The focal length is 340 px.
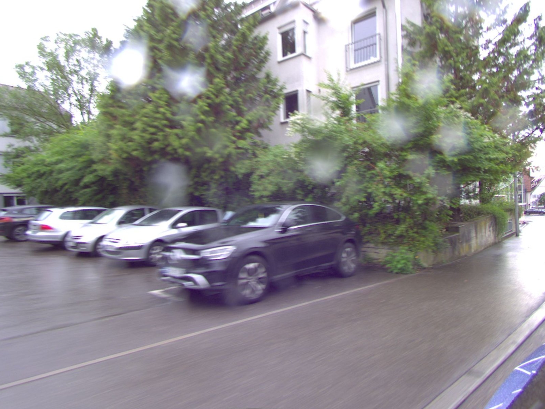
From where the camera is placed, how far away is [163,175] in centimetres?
1309

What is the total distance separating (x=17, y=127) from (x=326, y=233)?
27.5 metres

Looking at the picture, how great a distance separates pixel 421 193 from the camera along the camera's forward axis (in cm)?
845

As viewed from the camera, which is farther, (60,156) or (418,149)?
(60,156)

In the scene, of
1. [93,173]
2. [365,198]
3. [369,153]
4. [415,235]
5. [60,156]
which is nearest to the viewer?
[415,235]

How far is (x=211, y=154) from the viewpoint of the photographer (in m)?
10.2

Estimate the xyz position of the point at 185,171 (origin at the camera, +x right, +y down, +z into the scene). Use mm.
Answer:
(-3165, -1147, 12075)

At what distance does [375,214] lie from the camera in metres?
9.14

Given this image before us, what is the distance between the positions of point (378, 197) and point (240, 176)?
508 cm

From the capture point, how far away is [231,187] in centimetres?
1181

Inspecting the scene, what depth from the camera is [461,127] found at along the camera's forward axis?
297 inches

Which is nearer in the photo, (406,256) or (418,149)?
(406,256)

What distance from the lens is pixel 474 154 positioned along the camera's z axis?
7.25 metres

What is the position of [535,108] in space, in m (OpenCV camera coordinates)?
(7.23, -2.55, 9.67)

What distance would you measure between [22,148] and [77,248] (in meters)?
21.2

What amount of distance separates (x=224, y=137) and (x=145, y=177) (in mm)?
5376

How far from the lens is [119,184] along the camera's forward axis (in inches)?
605

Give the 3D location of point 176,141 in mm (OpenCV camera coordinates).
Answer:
(-3054, -1933, 10581)

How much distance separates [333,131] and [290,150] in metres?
1.28

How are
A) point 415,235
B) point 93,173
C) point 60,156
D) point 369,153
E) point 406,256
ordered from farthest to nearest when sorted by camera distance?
point 60,156, point 93,173, point 369,153, point 415,235, point 406,256

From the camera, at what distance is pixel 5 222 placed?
13.7 metres

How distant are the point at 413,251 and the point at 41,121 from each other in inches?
1123

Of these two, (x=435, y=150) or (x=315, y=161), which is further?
(x=315, y=161)
